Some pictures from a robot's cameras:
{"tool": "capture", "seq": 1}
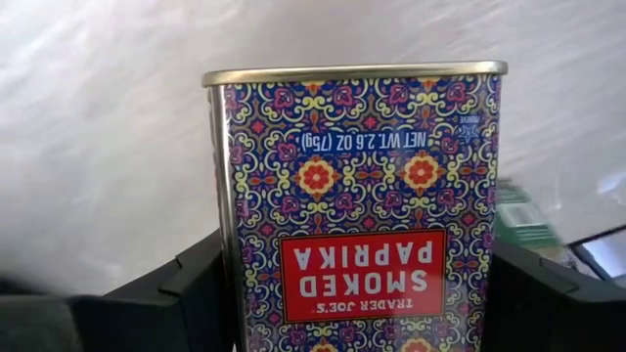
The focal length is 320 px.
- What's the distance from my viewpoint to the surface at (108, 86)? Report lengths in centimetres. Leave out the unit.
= 19.1
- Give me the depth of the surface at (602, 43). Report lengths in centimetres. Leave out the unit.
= 24.2
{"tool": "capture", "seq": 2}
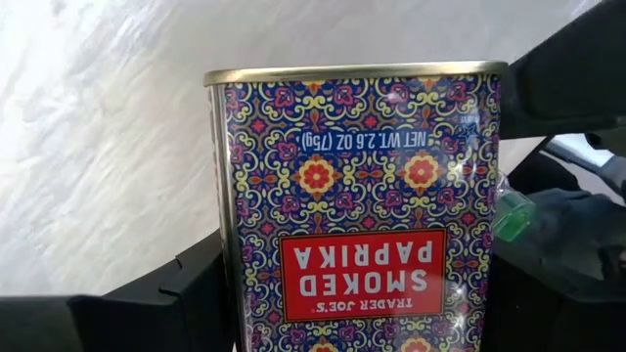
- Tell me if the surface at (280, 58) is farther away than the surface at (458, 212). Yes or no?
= Yes
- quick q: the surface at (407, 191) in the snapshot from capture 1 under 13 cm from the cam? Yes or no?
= Yes
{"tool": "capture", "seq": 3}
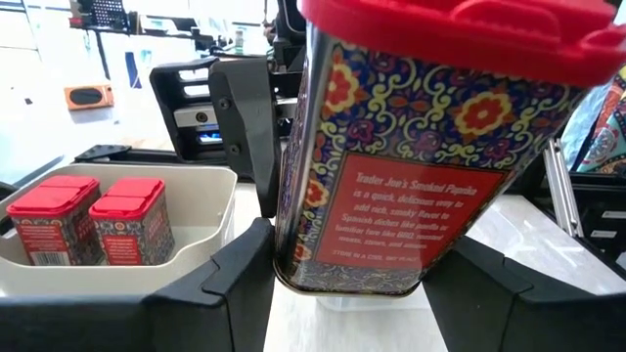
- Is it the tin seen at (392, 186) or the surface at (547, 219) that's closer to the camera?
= tin seen at (392, 186)
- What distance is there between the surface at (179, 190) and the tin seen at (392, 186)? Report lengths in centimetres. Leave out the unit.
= 38.0
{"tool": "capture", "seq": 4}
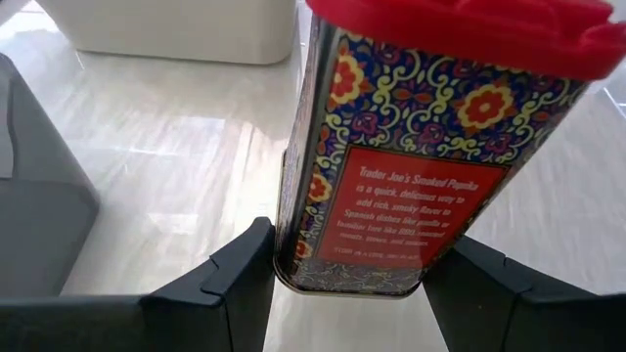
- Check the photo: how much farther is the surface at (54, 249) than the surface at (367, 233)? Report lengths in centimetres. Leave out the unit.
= 7.3
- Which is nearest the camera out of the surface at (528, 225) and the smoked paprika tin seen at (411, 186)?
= smoked paprika tin seen at (411, 186)
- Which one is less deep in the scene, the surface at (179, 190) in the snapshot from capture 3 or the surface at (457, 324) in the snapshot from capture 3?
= surface at (457, 324) in the snapshot from capture 3
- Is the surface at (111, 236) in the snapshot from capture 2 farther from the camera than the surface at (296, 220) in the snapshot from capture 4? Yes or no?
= Yes
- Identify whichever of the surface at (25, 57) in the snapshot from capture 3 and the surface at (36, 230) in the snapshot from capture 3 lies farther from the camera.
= surface at (25, 57) in the snapshot from capture 3
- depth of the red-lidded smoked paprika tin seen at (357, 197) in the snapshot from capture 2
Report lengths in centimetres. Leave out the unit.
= 7.6
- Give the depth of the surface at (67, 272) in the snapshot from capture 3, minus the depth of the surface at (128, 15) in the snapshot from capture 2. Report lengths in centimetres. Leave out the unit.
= 10.1
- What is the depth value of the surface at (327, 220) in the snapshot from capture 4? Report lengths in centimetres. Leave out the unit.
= 6.7
